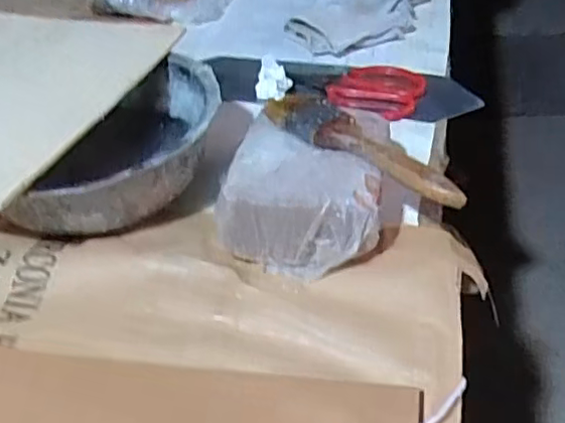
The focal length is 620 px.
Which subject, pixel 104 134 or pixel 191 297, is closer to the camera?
pixel 191 297

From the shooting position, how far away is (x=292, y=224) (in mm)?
428

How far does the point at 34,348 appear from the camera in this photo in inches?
16.43

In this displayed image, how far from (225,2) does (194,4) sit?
0.188ft

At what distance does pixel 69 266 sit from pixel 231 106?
261 mm

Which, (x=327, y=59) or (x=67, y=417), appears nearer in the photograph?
(x=67, y=417)

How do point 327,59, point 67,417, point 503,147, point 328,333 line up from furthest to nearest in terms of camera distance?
point 503,147
point 327,59
point 328,333
point 67,417

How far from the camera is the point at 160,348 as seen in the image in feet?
1.341

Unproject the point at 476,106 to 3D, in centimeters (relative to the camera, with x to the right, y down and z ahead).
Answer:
(19.5, -10.5, 61.1)

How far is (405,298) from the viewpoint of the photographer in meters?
0.423

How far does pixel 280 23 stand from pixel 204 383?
558 mm

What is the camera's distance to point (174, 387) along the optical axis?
0.382 metres

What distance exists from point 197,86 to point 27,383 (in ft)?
0.931

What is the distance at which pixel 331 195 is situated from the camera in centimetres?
42.4

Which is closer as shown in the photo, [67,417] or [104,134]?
[67,417]

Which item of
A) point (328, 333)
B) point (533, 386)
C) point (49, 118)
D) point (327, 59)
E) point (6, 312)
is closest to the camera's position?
point (328, 333)

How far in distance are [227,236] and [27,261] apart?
6.29 inches

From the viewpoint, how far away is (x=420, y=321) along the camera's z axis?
0.406 meters

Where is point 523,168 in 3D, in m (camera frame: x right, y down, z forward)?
(0.658, -0.117, 1.671)

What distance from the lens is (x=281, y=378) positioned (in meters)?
0.378

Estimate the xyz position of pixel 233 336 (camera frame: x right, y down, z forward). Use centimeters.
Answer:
(-3.3, 8.4, 41.3)

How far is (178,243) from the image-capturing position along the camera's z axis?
19.05 inches

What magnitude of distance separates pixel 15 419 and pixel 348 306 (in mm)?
219
